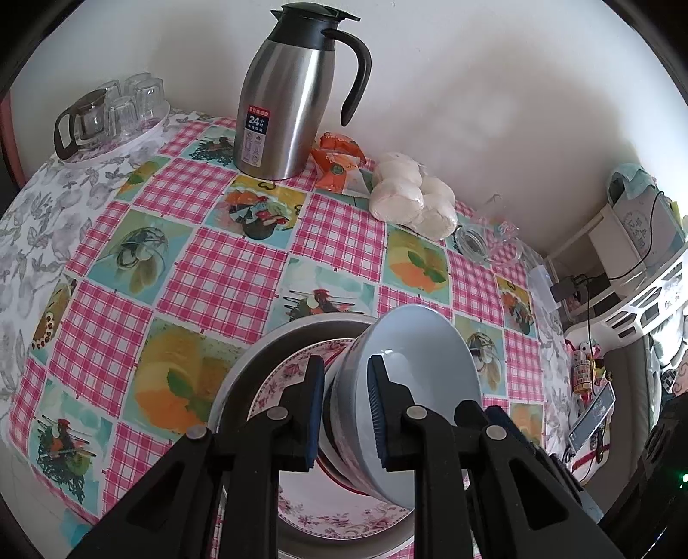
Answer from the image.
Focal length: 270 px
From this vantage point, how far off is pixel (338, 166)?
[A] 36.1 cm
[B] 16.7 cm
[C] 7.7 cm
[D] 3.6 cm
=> A
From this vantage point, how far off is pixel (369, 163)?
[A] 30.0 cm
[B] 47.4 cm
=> B
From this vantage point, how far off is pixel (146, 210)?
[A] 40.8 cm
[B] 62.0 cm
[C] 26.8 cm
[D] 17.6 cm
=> C
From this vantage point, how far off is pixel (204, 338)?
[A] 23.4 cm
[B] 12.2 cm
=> A
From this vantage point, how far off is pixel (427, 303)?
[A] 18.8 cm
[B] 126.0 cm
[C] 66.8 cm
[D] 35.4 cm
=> D
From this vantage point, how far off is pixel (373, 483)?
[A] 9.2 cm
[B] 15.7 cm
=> A
